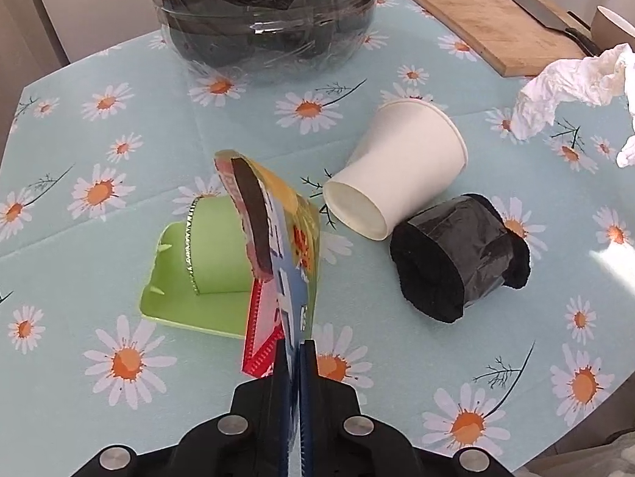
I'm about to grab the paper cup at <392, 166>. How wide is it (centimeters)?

6.4

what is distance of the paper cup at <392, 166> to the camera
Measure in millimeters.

227

